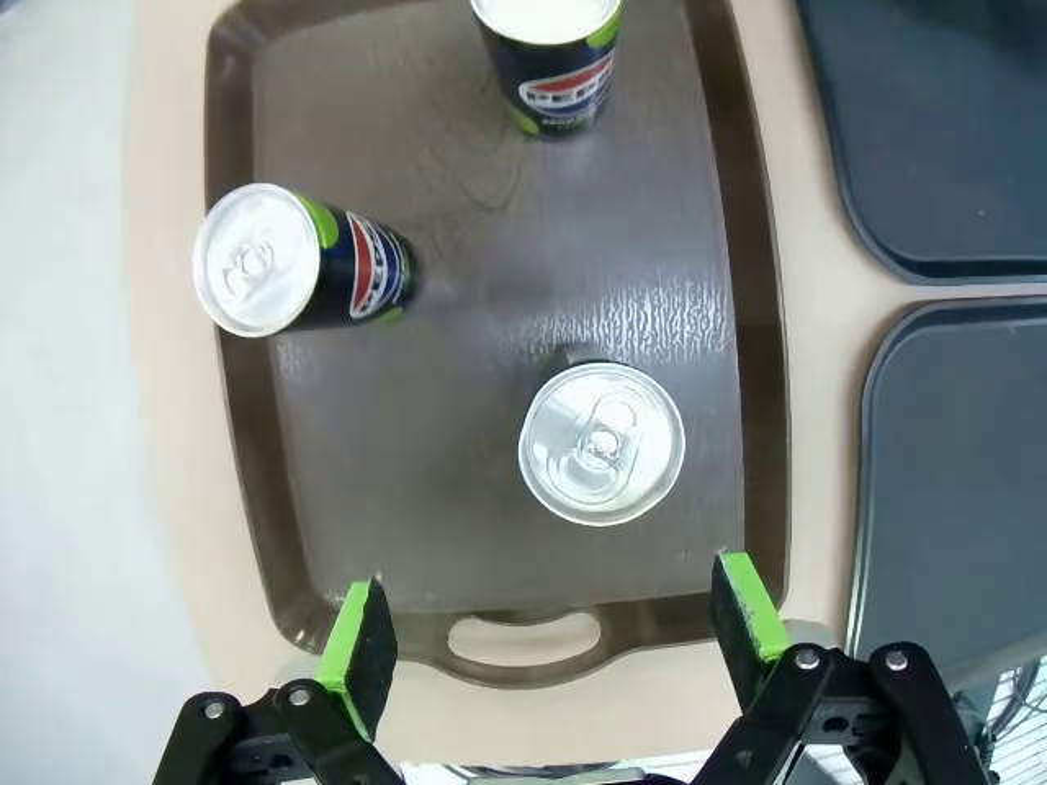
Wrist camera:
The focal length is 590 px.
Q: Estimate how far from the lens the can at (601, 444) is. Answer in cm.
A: 18 cm
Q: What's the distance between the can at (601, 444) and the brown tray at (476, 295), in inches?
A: 6 in
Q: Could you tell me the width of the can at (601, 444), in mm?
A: 51 mm
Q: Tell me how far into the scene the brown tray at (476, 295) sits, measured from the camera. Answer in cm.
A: 30 cm
